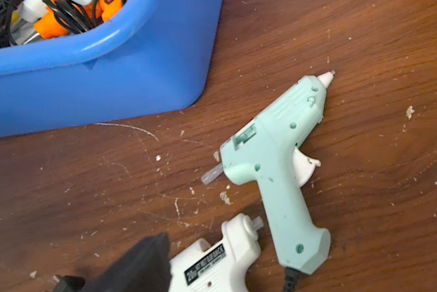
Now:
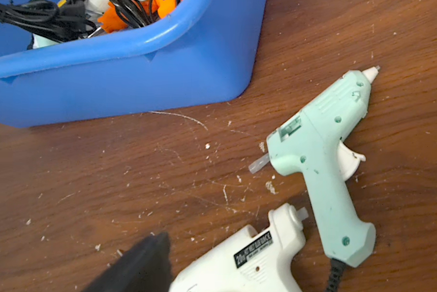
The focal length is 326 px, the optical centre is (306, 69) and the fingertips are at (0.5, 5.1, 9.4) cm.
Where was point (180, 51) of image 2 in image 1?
[125, 58]
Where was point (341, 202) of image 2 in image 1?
[296, 209]
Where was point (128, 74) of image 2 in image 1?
[66, 83]
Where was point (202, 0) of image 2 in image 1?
[147, 4]
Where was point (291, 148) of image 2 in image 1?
[246, 156]
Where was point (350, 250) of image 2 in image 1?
[303, 258]
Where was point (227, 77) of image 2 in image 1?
[180, 85]
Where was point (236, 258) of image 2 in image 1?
[186, 274]
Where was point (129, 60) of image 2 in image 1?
[67, 69]
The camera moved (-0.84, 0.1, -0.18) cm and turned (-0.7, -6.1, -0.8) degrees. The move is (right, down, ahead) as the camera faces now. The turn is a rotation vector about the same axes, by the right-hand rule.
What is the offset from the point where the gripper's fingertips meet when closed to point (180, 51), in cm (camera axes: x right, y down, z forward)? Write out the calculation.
In image 1: (125, 58)
Lens distortion: small
Without the rotation = (125, 58) rotated by (0.7, 6.1, 0.8) degrees = (168, 52)
Disparity in x = 168 - 180 = -12 px
Pixels from centre = 168 - 306 = -138 px
Depth = (focal length * move right - pixels from centre * move ahead) / disparity = (326 * (-0.84) - (-138) * (-0.18)) / (-12) = (-273.84 - 24.84) / (-12) = -298.68 / (-12) = 24.9 cm
Right of the camera = (x - centre x) * depth / focal length = (180 - 306) * 24.9 / 326 = -9.6 cm
Down from the camera = (y - centre y) * depth / focal length = (51 - 69) * 24.9 / 326 = -1.4 cm
From the fingertips = (right, down, depth) - fingertips = (-9.6, -1.4, 24.9) - (0.5, 5.1, 9.4) = (-10.1, -6.5, 15.5) cm
Would the fingertips close on that exact spot? no
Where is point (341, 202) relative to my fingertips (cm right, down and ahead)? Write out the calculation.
In image 1: (296, 209)
Lens distortion: small
Without the rotation = (296, 209) rotated by (0.7, 6.1, 0.8) degrees = (329, 205)
Disparity in x = 329 - 341 = -12 px
Pixels from centre = 329 - 306 = 23 px
Depth = (focal length * move right - pixels from centre * move ahead) / disparity = (326 * (-0.84) - 23 * (-0.18)) / (-12) = (-273.84 - (-4.14)) / (-12) = -269.7 / (-12) = 22.5 cm
Right of the camera: about 2.4 cm
Down from the camera: about 8.5 cm
From the fingertips = (right, down, depth) - fingertips = (2.4, 8.5, 22.5) - (0.5, 5.1, 9.4) = (1.9, 3.4, 13.1) cm
Would the fingertips close on that exact spot? no
